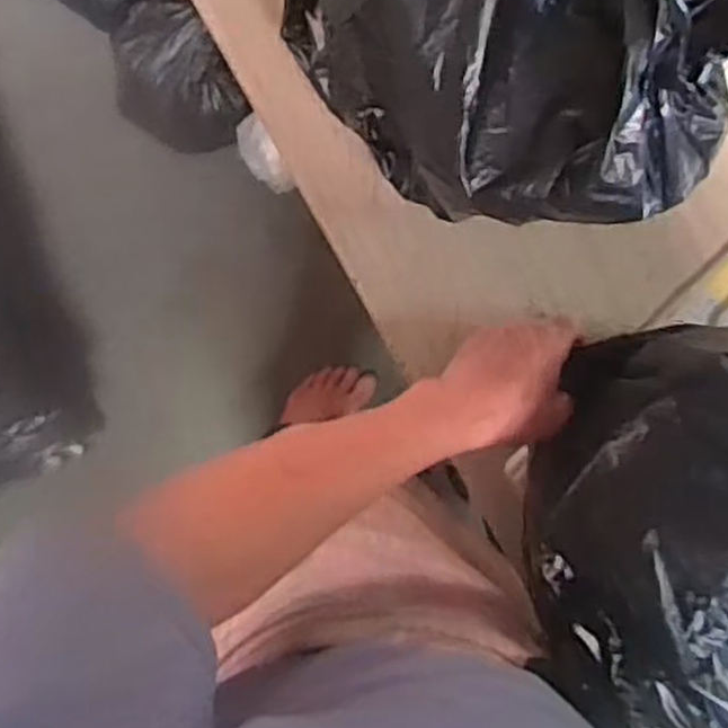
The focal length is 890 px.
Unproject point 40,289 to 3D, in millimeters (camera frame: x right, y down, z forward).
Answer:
(-475, -114, 1369)

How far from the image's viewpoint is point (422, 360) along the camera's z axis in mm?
680

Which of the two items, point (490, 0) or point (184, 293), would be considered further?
point (184, 293)

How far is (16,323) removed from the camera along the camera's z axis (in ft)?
4.386

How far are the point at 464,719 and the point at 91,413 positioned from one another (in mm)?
1117

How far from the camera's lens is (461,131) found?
0.498 meters

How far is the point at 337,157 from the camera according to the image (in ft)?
2.200

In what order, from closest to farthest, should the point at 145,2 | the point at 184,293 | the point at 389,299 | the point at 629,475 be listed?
the point at 629,475
the point at 389,299
the point at 145,2
the point at 184,293

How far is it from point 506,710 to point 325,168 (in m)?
0.415

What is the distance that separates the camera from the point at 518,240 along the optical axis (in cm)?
66.8

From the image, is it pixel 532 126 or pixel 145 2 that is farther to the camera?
pixel 145 2

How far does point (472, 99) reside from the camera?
488 mm

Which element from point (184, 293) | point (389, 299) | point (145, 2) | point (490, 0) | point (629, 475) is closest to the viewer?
point (490, 0)

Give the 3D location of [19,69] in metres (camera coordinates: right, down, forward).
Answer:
(-0.520, -0.449, 1.381)

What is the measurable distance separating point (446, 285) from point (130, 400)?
824mm

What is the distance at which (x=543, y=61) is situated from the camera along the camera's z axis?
0.491 metres

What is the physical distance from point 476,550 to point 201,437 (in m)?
0.589

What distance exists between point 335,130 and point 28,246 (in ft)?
2.721

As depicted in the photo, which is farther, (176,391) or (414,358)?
(176,391)

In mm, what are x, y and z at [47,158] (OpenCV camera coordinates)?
(-482, -318, 1403)

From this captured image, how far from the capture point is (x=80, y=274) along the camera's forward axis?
1.410 meters

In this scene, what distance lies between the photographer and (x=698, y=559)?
501mm

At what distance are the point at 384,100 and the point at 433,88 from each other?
0.157 ft
